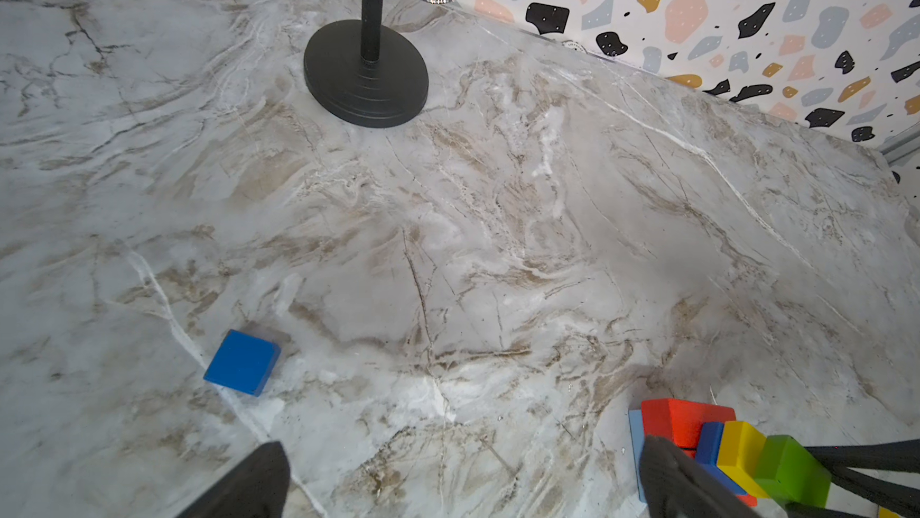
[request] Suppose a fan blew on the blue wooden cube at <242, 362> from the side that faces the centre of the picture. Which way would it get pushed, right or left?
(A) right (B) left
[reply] B
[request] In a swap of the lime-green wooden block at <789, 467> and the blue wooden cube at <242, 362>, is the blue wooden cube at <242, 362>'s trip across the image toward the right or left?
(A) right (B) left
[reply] A
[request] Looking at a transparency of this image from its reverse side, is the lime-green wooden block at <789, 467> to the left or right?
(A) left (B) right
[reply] A
